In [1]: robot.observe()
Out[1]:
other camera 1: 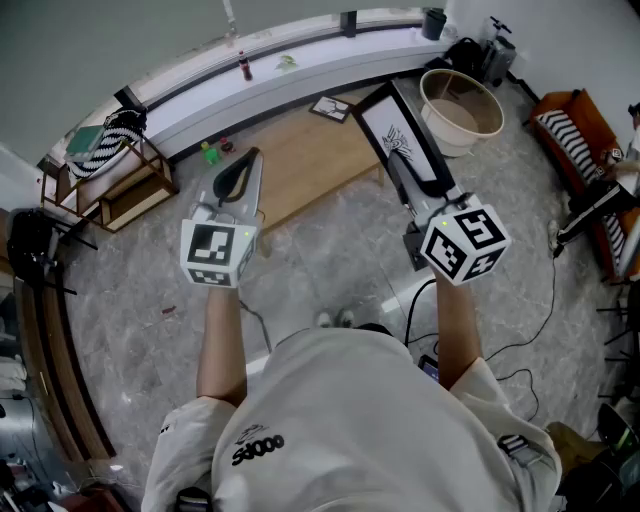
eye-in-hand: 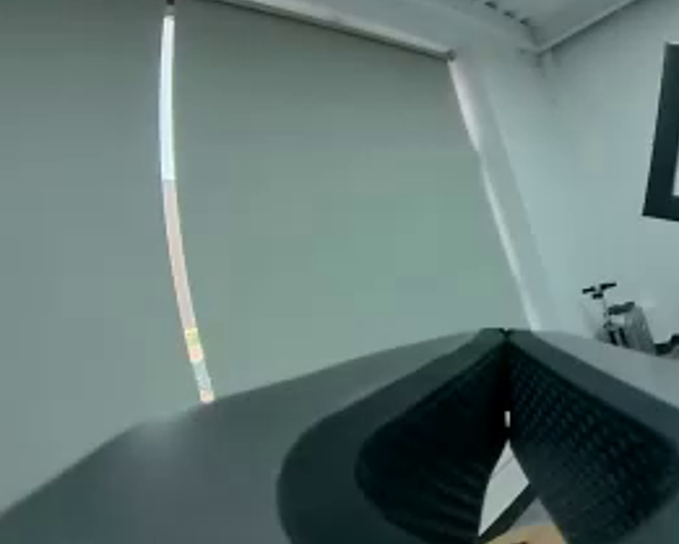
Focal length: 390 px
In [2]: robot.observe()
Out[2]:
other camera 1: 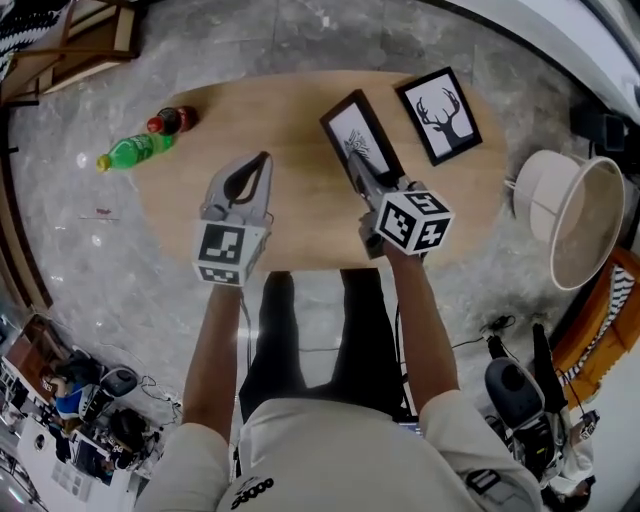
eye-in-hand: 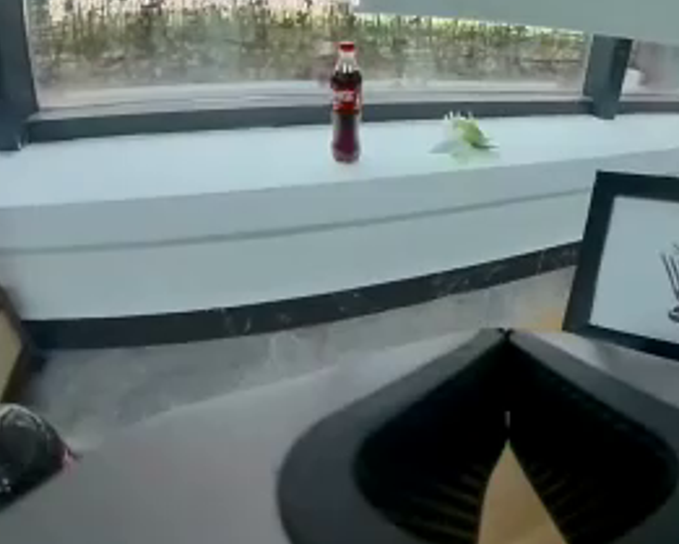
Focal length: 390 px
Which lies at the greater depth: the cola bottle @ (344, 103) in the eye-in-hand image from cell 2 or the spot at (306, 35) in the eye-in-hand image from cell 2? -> The spot at (306, 35) in the eye-in-hand image from cell 2
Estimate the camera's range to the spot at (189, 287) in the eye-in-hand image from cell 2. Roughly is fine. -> 0.9 meters
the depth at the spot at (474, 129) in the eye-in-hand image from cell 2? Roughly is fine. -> 0.9 meters
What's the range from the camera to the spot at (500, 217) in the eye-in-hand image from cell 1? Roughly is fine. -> 2.2 meters
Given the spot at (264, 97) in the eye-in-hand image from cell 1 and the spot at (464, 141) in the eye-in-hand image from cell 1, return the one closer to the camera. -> The spot at (264, 97) in the eye-in-hand image from cell 1
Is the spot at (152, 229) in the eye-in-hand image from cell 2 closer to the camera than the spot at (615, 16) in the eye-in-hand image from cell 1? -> Yep
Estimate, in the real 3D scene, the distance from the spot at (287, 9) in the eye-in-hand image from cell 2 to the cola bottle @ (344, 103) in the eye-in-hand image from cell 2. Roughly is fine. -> 0.4 meters
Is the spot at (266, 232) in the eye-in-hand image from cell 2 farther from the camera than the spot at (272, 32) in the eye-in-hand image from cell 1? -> Nope
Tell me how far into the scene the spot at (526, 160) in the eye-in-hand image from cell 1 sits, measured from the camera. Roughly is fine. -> 2.2 meters
